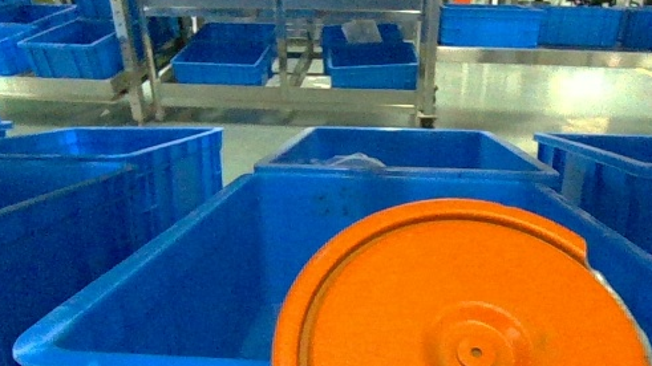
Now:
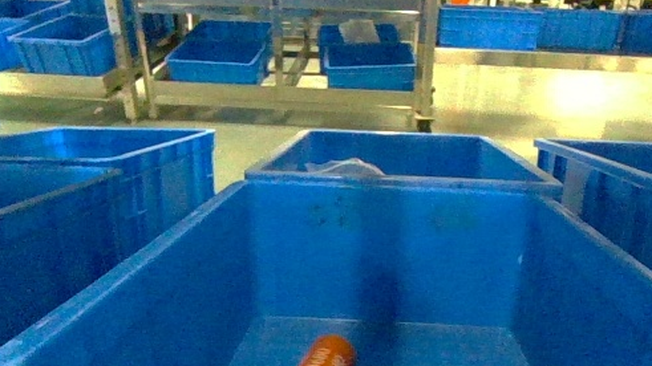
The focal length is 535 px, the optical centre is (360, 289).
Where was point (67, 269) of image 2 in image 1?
[88, 259]
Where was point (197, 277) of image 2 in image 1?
[214, 261]
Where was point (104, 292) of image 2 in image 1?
[136, 267]
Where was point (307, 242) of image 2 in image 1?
[315, 231]
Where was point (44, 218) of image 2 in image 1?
[68, 209]
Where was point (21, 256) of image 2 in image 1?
[48, 245]
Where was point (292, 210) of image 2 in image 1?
[301, 201]
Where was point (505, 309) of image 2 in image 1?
hidden
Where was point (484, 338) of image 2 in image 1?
hidden
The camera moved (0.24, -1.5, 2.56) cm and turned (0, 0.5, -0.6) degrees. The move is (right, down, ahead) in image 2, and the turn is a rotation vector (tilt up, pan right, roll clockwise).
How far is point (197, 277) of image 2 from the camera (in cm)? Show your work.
Same point in image 1: (214, 261)
Lens distortion: small
With the camera's turn undone = (214, 261) rotated by (0, -0.5, 0.6) degrees = (209, 259)
Shift in y = 259 - 277 = -18 px
Pixels from centre = 259 - 289 = -30 px
Depth = (focal length * move down - pixels from centre * move ahead) / shift = (535 * (-1.5) - (-30) * 2.56) / (-18) = (-802.5 - (-76.8)) / (-18) = -725.7 / (-18) = 40.3 cm
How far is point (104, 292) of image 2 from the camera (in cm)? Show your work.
Same point in image 1: (136, 267)
Lens distortion: small
With the camera's turn undone = (136, 267) rotated by (0, -0.5, 0.6) degrees = (131, 265)
Shift in x = 131 - 104 = 27 px
Pixels from centre = 131 - 360 = -229 px
Depth = (focal length * move right - pixels from centre * move ahead) / shift = (535 * 0.24 - (-229) * 2.56) / 27 = (128.4 - (-586.24)) / 27 = 714.64 / 27 = 26.5 cm
